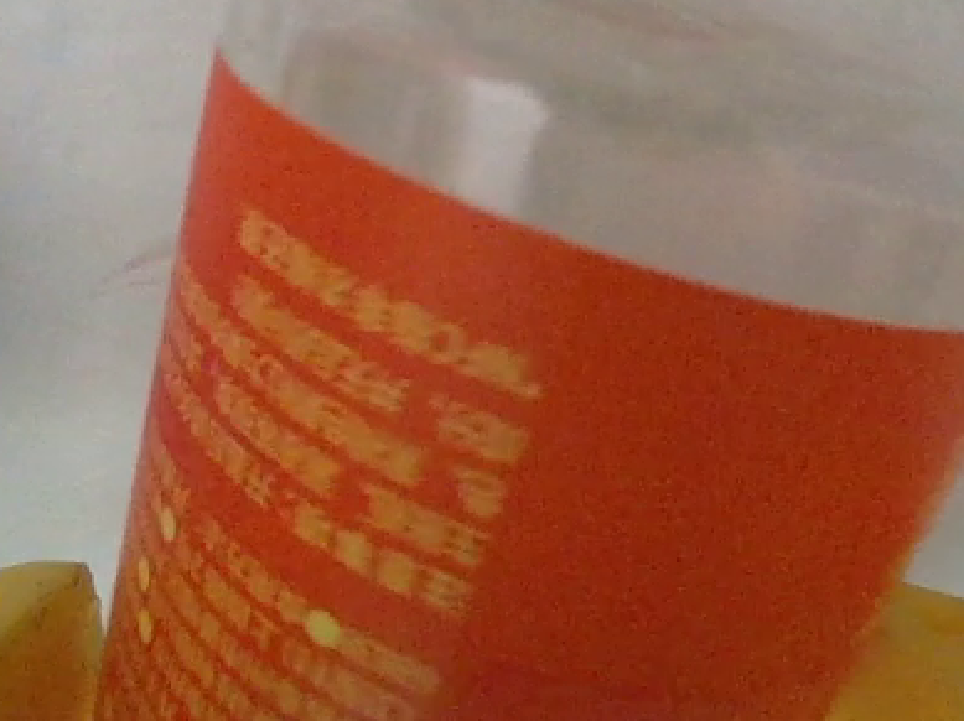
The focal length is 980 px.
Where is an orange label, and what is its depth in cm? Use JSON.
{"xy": [524, 526], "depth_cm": 6.0}
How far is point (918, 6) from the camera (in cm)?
9.4
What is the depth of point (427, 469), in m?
0.060
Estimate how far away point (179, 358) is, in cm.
6.9
